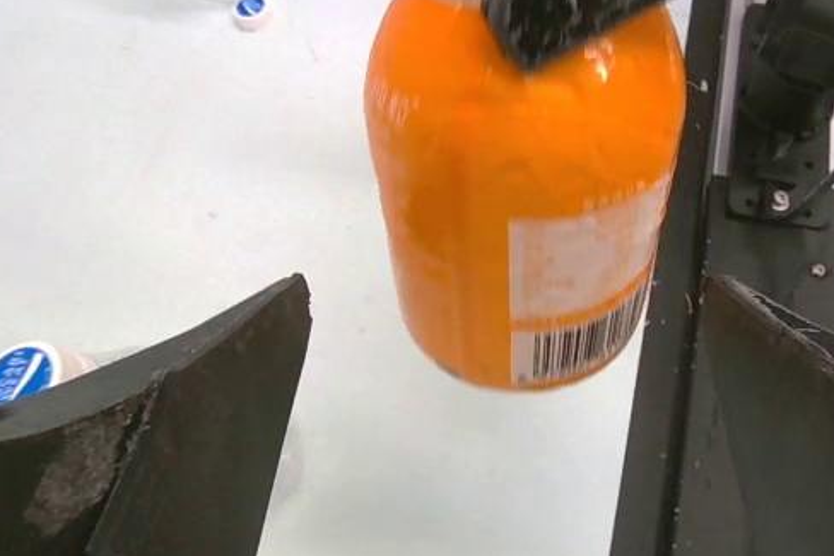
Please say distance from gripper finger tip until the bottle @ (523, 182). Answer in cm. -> 4.6 centimetres
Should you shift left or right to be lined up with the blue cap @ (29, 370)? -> left
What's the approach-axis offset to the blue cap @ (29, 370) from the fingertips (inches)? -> 0.9 inches
